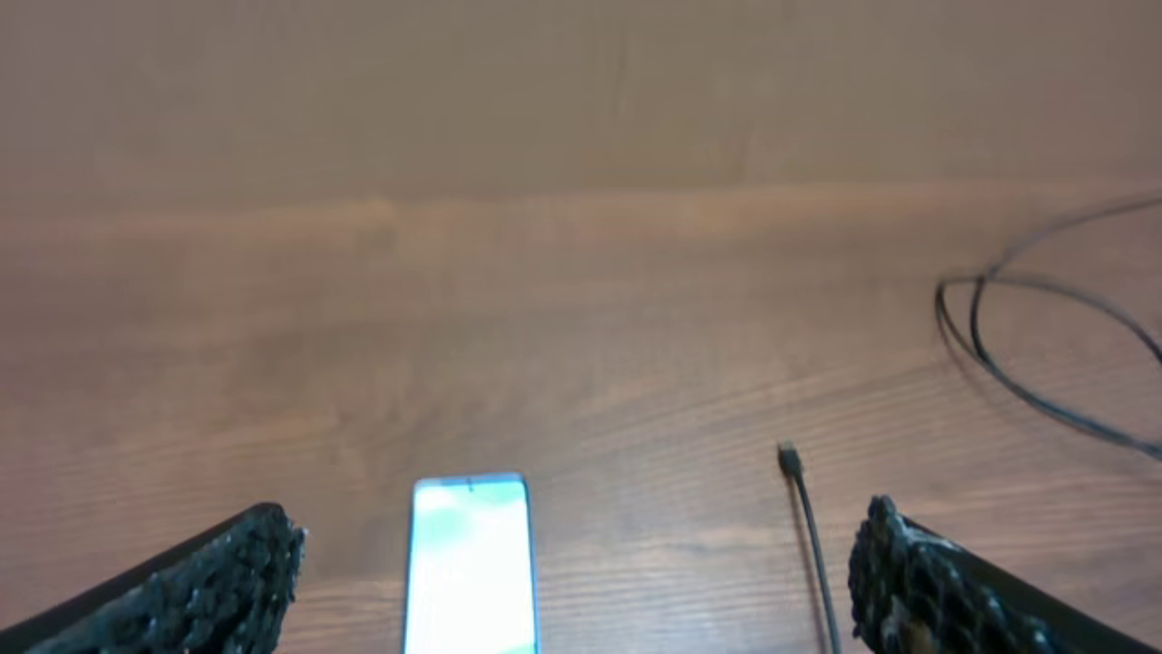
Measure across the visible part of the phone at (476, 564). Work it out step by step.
Real size ≈ 7.4 cm
Endpoints: (409, 564), (532, 564)
Size in pixels = 532 - 409 = 123 px
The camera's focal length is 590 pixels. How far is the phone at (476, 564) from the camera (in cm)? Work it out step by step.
Depth = focal length · real size / size in pixels = 590 · 7.4 / 123 = 35.5 cm
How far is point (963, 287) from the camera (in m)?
0.566
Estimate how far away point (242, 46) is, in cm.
46.9
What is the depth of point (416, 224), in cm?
56.7
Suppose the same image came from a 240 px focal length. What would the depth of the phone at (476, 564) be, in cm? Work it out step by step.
Depth = focal length · real size / size in pixels = 240 · 7.4 / 123 = 14.4 cm
